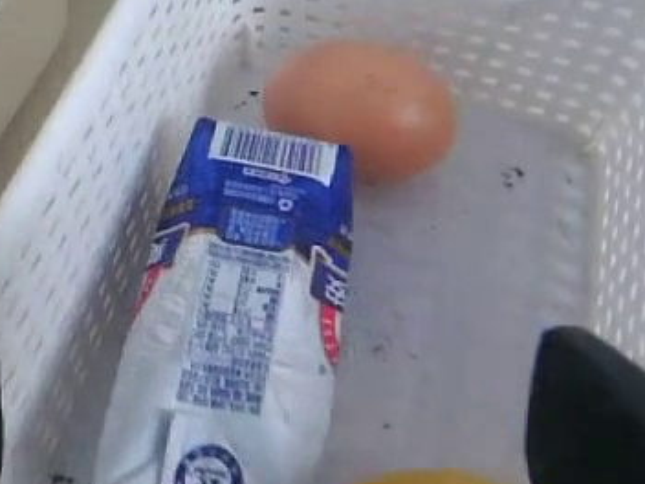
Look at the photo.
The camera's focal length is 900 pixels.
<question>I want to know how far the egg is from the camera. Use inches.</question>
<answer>10.5 inches</answer>
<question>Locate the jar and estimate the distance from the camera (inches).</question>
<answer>not in this picture</answer>
